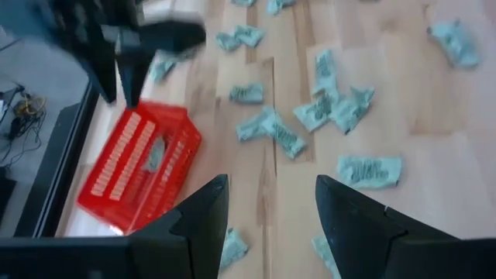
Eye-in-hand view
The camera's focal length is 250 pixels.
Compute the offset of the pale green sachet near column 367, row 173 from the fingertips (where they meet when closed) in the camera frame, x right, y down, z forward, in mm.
(98, 10, 121)
